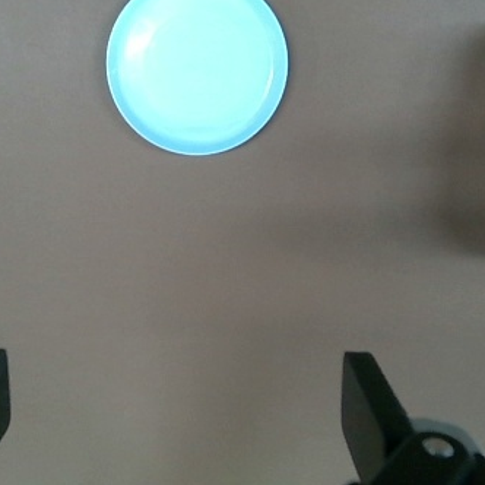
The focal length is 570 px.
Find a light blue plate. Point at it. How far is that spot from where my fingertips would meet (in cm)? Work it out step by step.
Where the fingertips would meet: pixel (175, 384), depth ~ 16.4 cm
Light blue plate: pixel (197, 46), depth ~ 59.1 cm
Ahead = object depth - fingertip depth = 59.1 - 16.4 = 42.7 cm
Right of the fingertips ~ -0.3 cm
Down from the fingertips ~ -19.1 cm
Distance = sqrt(ahead**2 + right**2 + down**2) = sqrt(42.7**2 + (-0.3)**2 + (-19.1)**2) = 46.8 cm
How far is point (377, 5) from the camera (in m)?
0.591
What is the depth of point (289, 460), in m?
0.680
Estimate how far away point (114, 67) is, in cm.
58.9
